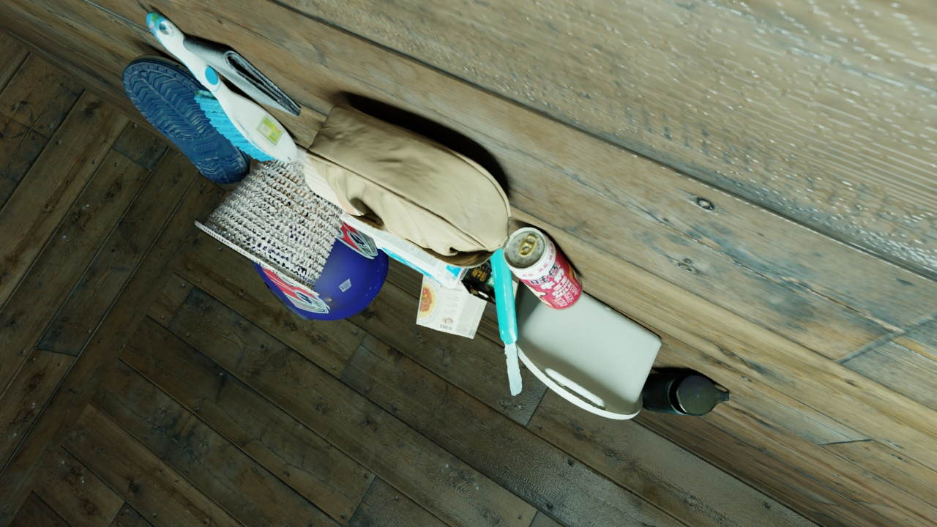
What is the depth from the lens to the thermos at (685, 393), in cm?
109.0
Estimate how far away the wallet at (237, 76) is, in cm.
78.4
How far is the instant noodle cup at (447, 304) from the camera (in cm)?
110.3
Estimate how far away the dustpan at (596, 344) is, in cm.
95.1
